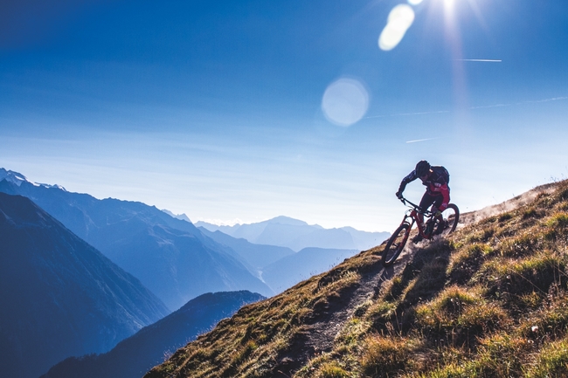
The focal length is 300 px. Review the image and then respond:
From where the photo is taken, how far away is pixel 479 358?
17.4ft

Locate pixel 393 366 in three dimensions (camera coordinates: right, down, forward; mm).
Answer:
(2345, 3793, 6332)

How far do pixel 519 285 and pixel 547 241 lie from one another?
109 inches

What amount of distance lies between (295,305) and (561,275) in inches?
429

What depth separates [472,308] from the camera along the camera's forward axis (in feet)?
22.7

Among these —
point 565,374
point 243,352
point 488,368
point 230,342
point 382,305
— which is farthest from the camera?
point 230,342

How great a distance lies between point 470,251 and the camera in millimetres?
10891

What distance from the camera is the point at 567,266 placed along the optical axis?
7.07 m

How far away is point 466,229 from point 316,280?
31.3 feet

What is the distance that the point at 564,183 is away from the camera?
15586 mm

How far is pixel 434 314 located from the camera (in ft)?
24.1

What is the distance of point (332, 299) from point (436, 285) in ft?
15.6

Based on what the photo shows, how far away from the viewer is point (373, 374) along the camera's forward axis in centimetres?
648

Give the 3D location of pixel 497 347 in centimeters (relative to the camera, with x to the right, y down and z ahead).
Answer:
(379, 280, 525)

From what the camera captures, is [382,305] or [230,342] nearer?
[382,305]

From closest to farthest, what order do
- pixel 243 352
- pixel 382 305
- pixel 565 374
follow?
pixel 565 374
pixel 382 305
pixel 243 352

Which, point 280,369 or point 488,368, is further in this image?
point 280,369

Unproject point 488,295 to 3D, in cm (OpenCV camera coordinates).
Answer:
(522, 273, 758)

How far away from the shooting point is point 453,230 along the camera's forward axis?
1623 centimetres

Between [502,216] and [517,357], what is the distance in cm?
1202

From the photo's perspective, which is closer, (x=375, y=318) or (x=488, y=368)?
(x=488, y=368)

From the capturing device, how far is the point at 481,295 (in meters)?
7.58

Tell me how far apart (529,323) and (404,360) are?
2.48m
